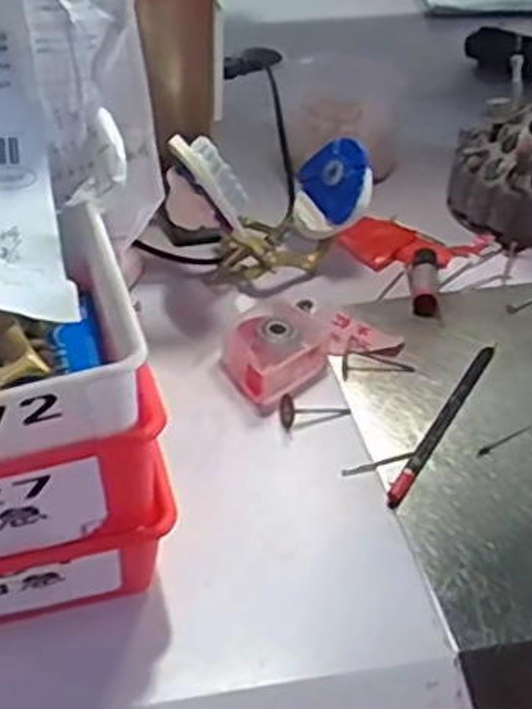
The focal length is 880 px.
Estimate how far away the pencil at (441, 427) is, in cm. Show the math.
Edge pixels: (489, 345), (388, 506)
Real size across the view ≈ 11.6 cm
Size in pixels = √((489 - 388)² + (506 - 345)²) = 190 px
Depth = focal length × real size / size in pixels = 880 × 11.6 / 190 = 53.7 cm
